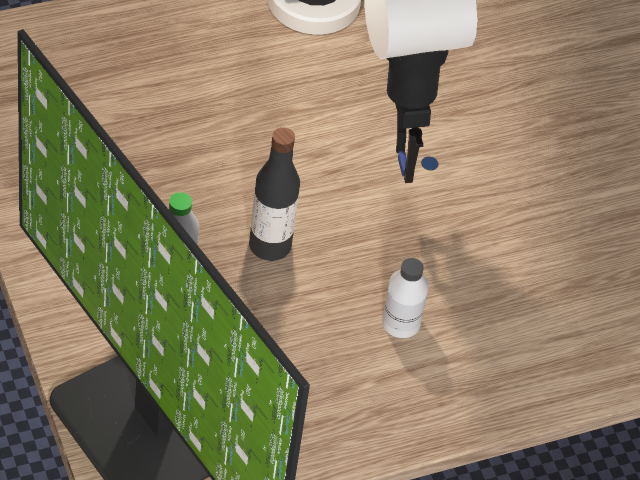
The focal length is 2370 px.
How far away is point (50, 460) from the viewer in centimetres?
400.7

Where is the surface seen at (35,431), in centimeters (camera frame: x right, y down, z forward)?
(-48.5, 32.6, 404.0)

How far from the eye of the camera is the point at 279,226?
3233mm

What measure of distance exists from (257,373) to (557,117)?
989 millimetres

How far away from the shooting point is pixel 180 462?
306.1 centimetres

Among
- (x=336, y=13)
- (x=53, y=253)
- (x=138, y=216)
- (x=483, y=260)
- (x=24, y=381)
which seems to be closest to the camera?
(x=138, y=216)

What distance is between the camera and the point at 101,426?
3.084m

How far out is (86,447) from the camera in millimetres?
3062

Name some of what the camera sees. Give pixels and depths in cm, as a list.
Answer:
- monitor (149,308): 288.2 cm

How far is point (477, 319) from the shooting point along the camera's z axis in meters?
3.262

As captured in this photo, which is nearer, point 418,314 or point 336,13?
point 418,314

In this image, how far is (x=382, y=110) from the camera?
3485 mm

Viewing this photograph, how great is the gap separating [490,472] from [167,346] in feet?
4.301

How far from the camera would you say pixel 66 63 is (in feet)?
11.431

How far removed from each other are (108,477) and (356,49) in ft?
2.791

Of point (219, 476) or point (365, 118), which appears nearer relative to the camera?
point (219, 476)

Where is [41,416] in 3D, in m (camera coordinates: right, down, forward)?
(-0.477, 0.302, 4.060)

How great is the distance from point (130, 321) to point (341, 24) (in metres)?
0.788
